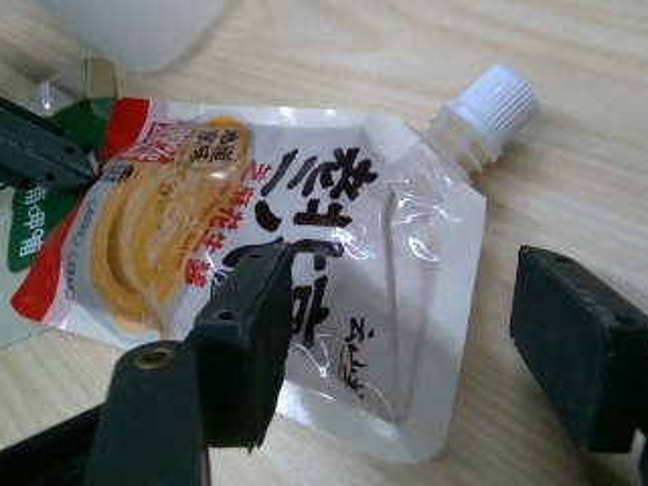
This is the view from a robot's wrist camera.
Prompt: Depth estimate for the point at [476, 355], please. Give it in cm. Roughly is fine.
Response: The depth is 11 centimeters.

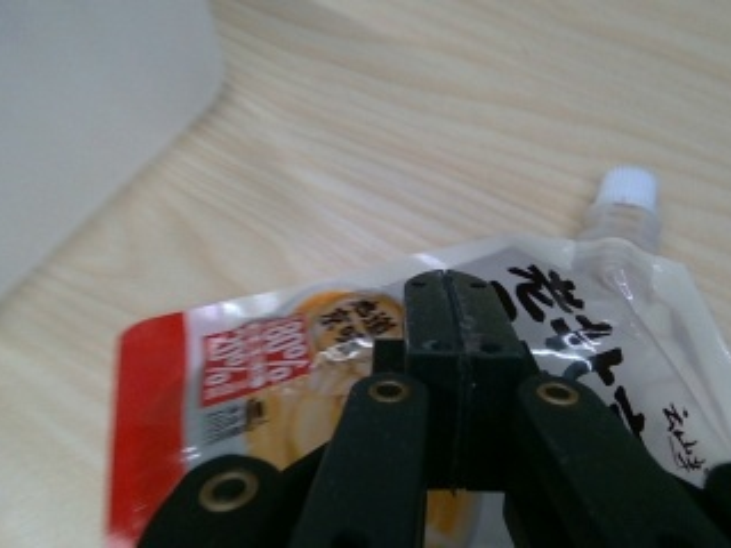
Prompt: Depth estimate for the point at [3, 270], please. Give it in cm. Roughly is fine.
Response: The depth is 15 centimeters.

